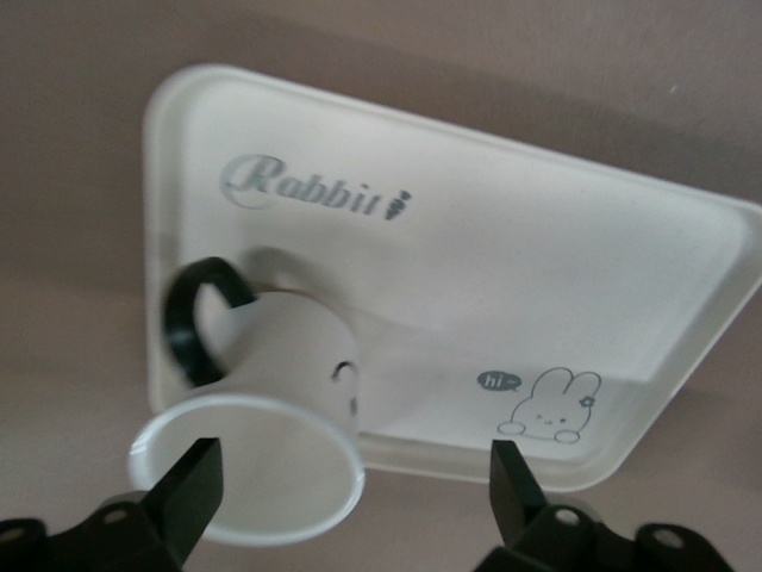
Give the fingertip-relative position of the white cup located at (292, 358), gripper frame.
Answer: 0.029 metres left, 0.031 metres up and 0.036 metres forward
